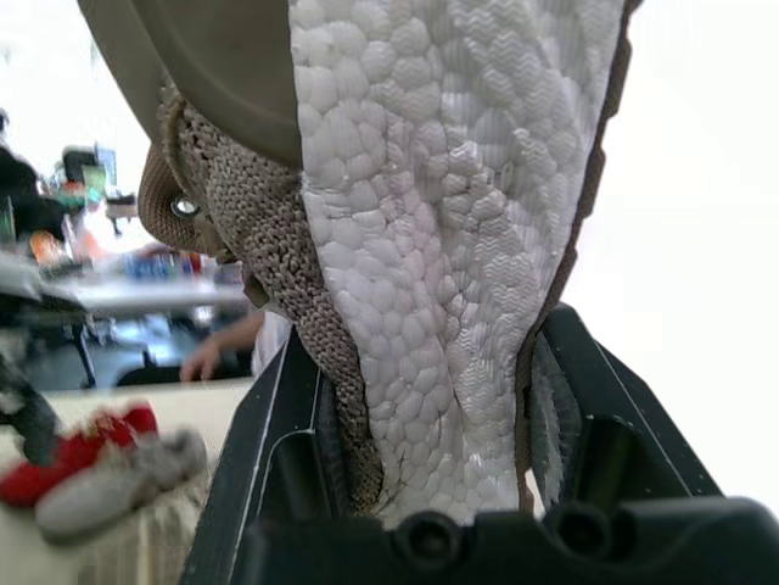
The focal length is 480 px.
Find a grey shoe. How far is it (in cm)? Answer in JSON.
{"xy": [115, 488], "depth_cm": 47.5}
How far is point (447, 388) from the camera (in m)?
0.077
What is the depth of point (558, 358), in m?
0.073
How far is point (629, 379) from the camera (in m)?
0.070
